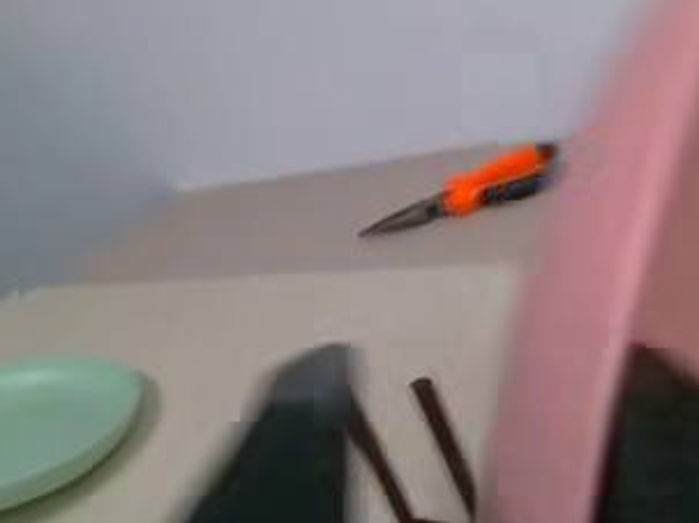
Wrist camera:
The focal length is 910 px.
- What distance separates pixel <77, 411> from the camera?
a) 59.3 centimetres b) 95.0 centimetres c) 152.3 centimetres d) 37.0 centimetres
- a
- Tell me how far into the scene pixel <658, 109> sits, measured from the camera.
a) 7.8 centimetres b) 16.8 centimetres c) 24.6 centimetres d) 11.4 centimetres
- a
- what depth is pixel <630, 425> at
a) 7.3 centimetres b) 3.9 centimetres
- a
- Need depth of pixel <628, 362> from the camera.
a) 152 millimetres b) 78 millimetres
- b
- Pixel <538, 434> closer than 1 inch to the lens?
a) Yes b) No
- b
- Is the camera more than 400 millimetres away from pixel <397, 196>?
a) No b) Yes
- b
